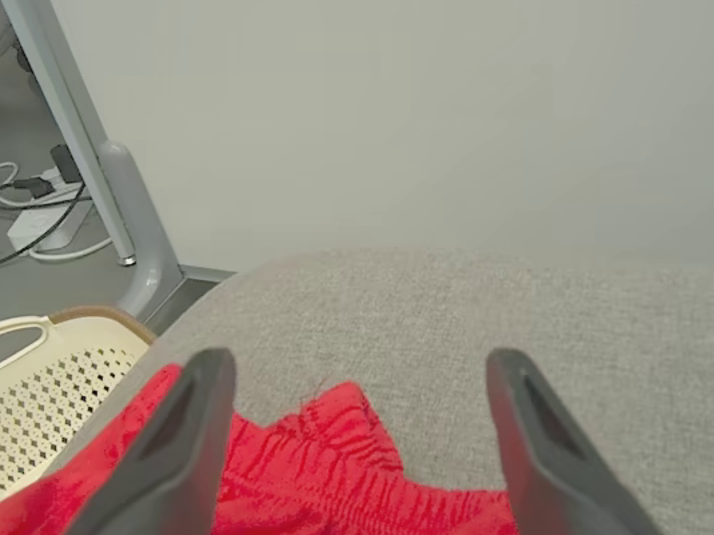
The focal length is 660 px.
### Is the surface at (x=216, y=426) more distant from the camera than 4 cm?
Yes

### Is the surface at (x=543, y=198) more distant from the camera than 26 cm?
Yes

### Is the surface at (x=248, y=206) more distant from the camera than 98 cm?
No

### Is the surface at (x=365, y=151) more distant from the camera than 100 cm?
No

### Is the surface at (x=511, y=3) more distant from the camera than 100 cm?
No

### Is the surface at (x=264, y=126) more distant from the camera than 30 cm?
Yes

